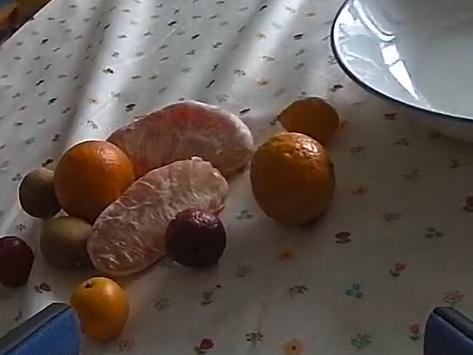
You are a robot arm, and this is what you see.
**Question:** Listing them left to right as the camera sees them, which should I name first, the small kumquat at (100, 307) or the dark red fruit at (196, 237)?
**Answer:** The small kumquat.

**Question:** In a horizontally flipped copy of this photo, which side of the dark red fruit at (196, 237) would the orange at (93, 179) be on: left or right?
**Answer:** Right.

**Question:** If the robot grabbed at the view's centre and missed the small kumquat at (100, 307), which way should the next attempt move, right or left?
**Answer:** Left.

